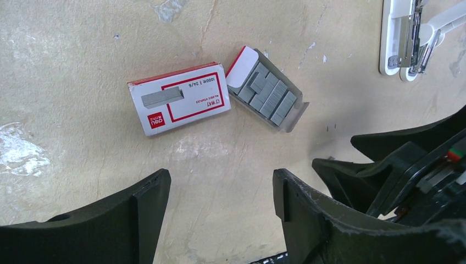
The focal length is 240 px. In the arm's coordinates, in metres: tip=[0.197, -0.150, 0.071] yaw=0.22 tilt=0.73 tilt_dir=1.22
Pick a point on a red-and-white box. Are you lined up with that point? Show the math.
Red-and-white box: at (180, 96)
Spot straight below the gripper: (195, 148)
Offset right in the picture ≈ -0.014 m
Offset up in the picture ≈ 0.045 m
Picture right, in the arm's axes = (cos(yaw), sin(yaw)) = (cos(0.22), sin(0.22)) = (0.976, 0.218)
Picture up, in the arm's axes = (-sin(yaw), cos(yaw)) = (-0.218, 0.976)
Move = offset right × picture right + offset up × picture up = -0.014 × (0.976, 0.218) + 0.045 × (-0.218, 0.976) = (-0.023, 0.041) m
Target = tip + move = (0.197, -0.150) + (-0.023, 0.041) = (0.174, -0.109) m
Length of the move = √((-0.023)² + 0.041²) = 0.047 m
Lined up (within 0.02 m)? 0.047 ≥ 0.02, so no
